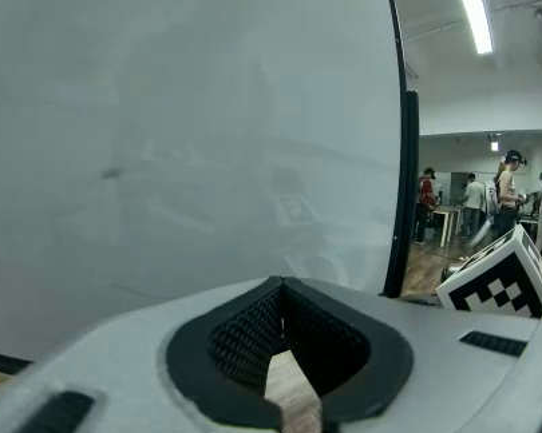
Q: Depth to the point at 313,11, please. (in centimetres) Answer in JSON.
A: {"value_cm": 14.5}
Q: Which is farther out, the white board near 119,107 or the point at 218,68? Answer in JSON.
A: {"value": "point at 218,68"}
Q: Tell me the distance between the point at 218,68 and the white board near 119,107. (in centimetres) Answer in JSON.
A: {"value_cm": 7.5}
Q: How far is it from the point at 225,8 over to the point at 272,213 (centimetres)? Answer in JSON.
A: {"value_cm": 17.8}
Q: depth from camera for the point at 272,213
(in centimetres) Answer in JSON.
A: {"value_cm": 16.9}
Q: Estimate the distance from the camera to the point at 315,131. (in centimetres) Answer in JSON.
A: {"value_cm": 17.4}
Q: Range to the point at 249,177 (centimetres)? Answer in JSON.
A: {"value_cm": 15.3}
